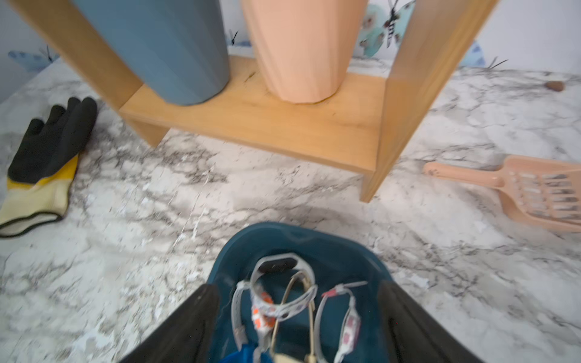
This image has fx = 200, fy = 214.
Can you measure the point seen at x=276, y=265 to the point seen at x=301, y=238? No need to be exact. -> 4cm
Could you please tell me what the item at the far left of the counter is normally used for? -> Protecting the hands
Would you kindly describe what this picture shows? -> A marble-patterned surface holds a wooden stand with pots on it, a dark blue container of assorted strap-like items, a work glove and a slotted scoop, with the dark tips of a gripper at the bottom edge.
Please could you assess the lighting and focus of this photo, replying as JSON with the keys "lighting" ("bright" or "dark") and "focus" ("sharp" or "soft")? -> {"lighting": "bright", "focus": "soft"}
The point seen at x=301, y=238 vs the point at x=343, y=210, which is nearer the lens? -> The point seen at x=301, y=238
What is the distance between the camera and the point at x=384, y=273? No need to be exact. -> 18cm
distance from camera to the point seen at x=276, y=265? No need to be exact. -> 22cm
